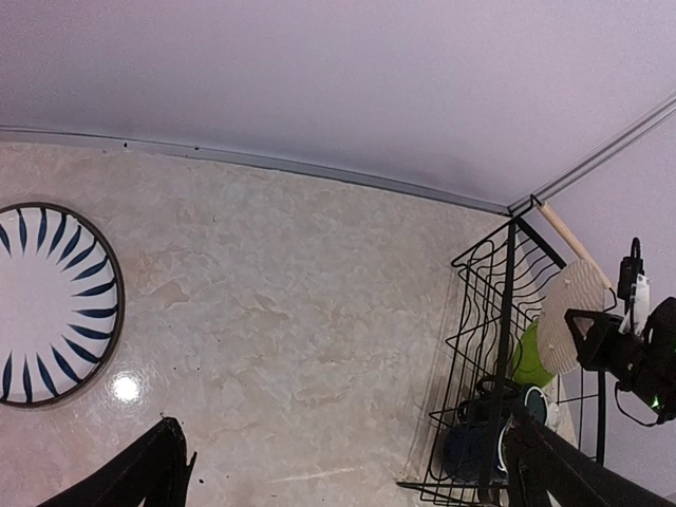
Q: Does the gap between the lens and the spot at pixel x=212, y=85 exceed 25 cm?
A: yep
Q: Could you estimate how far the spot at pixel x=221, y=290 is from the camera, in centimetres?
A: 41.3 cm from the camera.
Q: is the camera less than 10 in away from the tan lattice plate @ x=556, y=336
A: nope
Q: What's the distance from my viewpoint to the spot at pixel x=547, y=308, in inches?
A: 19.6 in.
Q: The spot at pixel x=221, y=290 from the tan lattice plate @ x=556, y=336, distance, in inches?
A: My estimate is 18.0 in.
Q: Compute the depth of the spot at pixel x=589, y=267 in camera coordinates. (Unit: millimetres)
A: It's 459 mm away.
